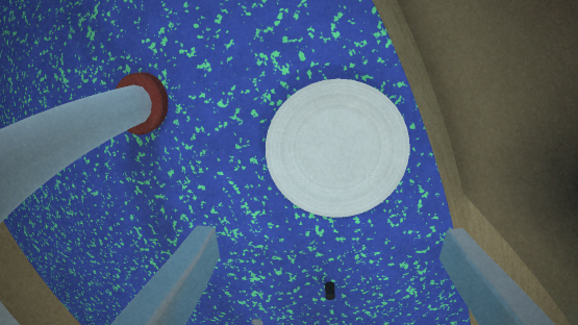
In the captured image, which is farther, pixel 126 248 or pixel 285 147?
pixel 126 248

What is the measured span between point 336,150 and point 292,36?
0.159 m

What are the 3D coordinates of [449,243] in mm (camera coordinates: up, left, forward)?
(-33, -66, 106)

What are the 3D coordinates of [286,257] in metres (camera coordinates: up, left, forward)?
(-0.154, 0.004, 0.461)

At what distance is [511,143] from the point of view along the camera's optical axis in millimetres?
588

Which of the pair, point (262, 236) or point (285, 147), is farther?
point (262, 236)

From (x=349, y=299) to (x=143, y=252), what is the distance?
39.2 centimetres

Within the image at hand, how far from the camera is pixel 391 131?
14.25 inches

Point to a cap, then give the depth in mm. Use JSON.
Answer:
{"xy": [329, 291], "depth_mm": 449}

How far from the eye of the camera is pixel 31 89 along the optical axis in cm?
40.2

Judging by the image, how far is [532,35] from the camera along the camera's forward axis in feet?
1.153

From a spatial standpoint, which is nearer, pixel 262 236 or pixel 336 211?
pixel 336 211

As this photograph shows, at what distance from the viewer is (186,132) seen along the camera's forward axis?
403 mm

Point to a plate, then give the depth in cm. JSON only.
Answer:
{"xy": [337, 148], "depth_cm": 38.7}

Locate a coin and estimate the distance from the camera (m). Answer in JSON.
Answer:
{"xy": [257, 322], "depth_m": 0.523}

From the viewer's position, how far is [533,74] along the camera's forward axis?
398mm

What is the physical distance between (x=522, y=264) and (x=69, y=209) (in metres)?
2.060

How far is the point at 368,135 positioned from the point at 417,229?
6.93 inches

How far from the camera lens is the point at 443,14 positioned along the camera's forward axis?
2.148 ft

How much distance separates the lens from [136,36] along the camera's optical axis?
1.183 feet
